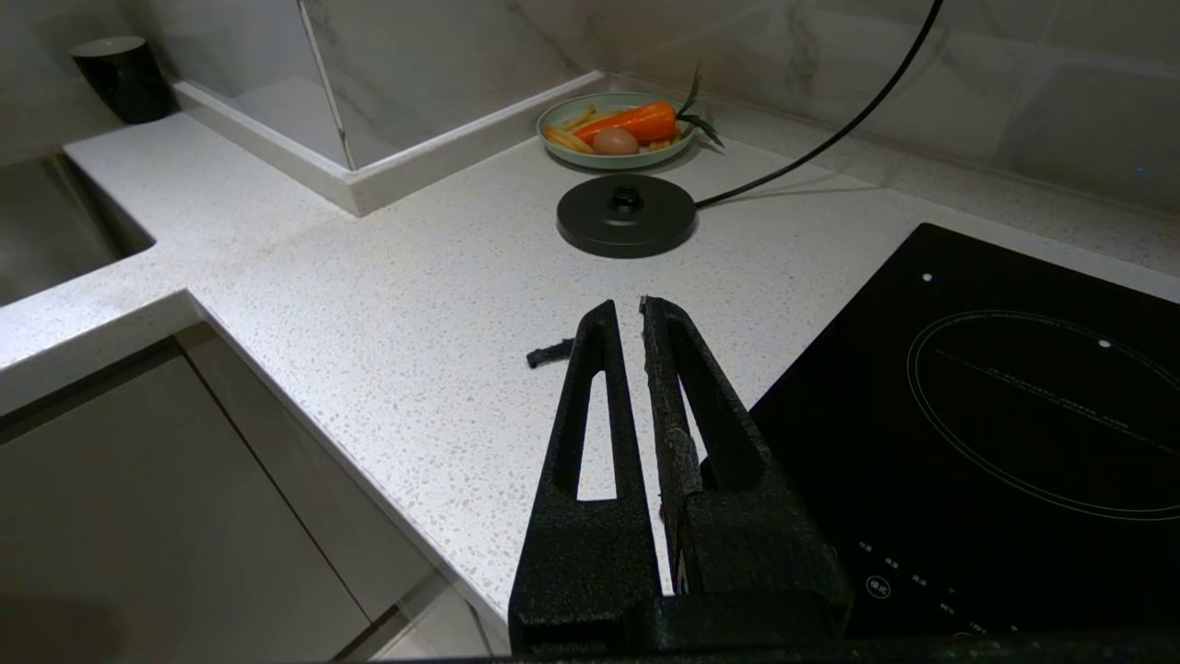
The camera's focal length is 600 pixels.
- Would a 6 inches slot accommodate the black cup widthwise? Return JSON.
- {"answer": true}
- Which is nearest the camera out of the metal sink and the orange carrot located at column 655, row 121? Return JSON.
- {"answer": "orange carrot"}
